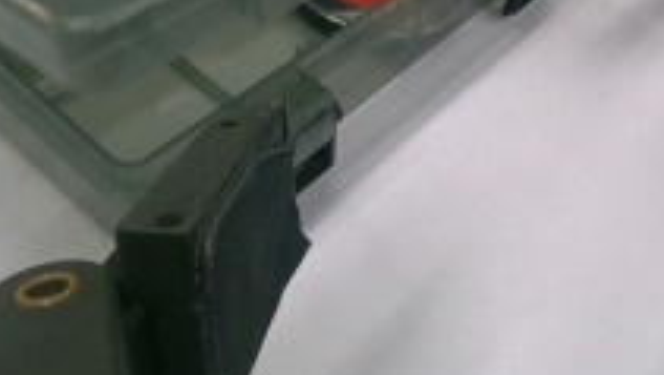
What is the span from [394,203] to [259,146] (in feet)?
0.314

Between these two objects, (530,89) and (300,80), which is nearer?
(300,80)

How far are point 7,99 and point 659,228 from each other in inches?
6.54

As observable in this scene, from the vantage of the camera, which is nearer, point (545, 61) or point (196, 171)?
point (196, 171)

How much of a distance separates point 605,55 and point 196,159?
184 mm

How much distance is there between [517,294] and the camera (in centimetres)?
17.2

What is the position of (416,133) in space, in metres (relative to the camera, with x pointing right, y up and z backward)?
(0.025, 0.016, -0.198)

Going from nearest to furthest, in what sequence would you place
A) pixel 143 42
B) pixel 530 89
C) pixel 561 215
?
pixel 143 42 → pixel 561 215 → pixel 530 89

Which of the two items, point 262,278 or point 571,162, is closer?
point 262,278

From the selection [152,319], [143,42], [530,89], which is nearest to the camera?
[152,319]

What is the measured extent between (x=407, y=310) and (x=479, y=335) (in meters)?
0.019

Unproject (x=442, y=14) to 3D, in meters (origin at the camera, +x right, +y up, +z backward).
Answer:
(0.033, 0.052, -0.200)

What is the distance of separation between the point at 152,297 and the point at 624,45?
0.208m

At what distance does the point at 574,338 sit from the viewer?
0.544 feet

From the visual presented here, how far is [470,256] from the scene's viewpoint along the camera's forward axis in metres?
0.177

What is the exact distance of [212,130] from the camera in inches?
3.75

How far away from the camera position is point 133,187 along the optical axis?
137 millimetres

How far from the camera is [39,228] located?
0.559 ft

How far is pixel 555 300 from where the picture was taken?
0.562 feet

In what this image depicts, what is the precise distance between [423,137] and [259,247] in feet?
0.376

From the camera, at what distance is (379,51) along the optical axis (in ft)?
0.594

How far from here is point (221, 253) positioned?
78 mm

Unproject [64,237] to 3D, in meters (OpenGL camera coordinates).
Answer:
(-0.061, -0.011, -0.169)
